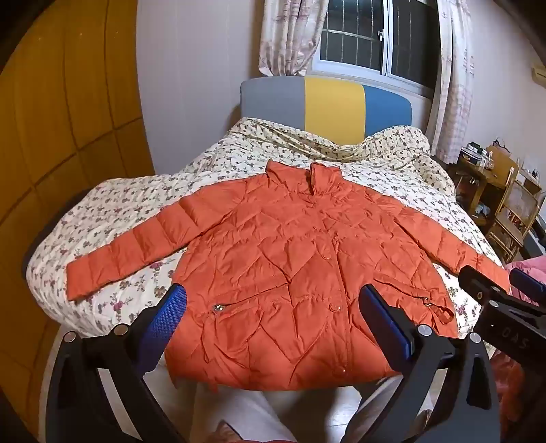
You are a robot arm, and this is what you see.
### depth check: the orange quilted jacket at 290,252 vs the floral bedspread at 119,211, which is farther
floral bedspread

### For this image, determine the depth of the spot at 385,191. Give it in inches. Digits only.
24.7

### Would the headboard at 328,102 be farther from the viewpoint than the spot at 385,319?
Yes.

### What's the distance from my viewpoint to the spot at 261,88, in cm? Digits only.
104.5

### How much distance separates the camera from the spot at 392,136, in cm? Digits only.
109.1

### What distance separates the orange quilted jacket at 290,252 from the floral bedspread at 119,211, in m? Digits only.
0.550

